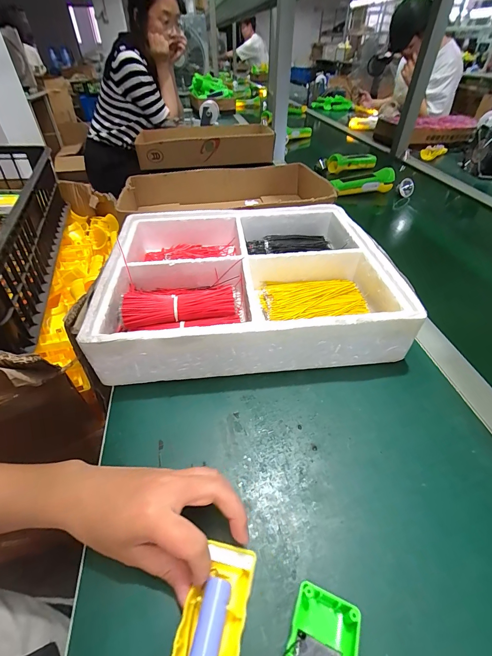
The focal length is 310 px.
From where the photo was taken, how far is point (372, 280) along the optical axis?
1.360ft

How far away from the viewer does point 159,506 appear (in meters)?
0.220

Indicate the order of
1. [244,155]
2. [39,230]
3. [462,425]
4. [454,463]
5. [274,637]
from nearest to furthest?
[274,637]
[454,463]
[462,425]
[39,230]
[244,155]

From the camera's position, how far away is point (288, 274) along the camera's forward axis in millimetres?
463

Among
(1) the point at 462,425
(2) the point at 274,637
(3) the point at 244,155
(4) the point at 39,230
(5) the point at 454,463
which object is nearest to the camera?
(2) the point at 274,637

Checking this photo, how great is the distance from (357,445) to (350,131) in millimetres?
1396

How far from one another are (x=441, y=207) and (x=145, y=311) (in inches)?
40.93

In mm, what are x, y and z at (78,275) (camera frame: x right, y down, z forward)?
(-302, -95, 551)

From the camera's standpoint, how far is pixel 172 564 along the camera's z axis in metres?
0.226

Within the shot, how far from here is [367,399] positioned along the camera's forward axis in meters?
0.355

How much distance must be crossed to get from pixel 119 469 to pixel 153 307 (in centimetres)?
17.3

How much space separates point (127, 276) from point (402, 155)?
100.1cm

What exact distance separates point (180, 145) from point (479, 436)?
3.076ft

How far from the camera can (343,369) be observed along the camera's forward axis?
385 millimetres

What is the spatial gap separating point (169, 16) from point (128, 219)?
2.883 ft

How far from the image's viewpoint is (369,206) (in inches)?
32.01

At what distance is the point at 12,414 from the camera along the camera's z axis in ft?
1.333

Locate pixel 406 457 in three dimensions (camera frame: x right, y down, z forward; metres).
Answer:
(0.160, 0.129, 0.304)

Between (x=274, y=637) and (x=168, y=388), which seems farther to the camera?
(x=168, y=388)

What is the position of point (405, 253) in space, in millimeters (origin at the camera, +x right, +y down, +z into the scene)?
(592, -277, 1135)

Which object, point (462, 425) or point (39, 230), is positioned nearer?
point (462, 425)

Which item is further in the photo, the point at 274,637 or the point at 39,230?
the point at 39,230

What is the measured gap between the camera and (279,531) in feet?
0.855
